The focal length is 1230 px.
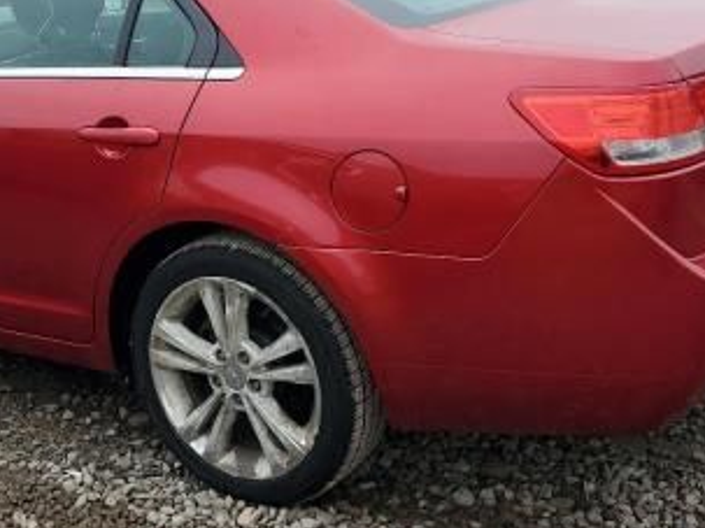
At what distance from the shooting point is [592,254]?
2620mm

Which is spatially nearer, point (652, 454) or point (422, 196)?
point (422, 196)

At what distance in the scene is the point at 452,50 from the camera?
9.17 feet

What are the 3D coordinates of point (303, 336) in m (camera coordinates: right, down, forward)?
(-0.12, 0.17, 2.95)

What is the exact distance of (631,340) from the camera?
268 cm

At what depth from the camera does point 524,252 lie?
266 centimetres

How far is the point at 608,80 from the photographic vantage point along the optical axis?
103 inches

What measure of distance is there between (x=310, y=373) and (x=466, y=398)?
383 mm

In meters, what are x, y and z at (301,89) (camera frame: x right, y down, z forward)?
(-0.12, -0.41, 2.87)

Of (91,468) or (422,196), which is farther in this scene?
(91,468)

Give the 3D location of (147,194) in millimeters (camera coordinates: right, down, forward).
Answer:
(-512, -174, 3047)

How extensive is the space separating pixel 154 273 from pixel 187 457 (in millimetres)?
519

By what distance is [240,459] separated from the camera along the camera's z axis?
3239 mm

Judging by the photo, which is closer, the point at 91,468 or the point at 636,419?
the point at 636,419

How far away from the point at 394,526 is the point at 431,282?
2.35 ft

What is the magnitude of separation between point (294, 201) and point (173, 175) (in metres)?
0.35

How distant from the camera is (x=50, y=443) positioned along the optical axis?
3.58m

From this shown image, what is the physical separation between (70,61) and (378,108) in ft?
3.23

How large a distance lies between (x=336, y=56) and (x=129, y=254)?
771mm

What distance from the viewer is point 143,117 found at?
3060 mm

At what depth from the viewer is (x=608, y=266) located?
262 cm
